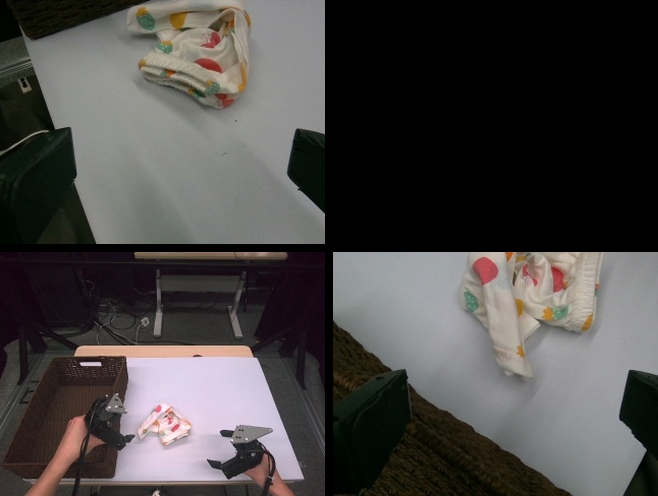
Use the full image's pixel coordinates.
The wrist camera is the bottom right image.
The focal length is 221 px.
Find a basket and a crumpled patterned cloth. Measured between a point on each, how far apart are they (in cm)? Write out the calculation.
Basket: at (345, 378), depth ≈ 11.2 cm
Crumpled patterned cloth: at (527, 298), depth ≈ 22.1 cm
Difference in the image plane ≈ 13.3 cm
Depth difference = 22.1 − 11.2 = 10.9 cm
Straight-line distance = √(difference in the image plane² + depth difference²) = √(13.3² + 10.9²) = 17.2 cm
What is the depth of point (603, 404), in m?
0.210
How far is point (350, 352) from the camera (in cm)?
19.9
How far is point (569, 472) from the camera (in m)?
0.196
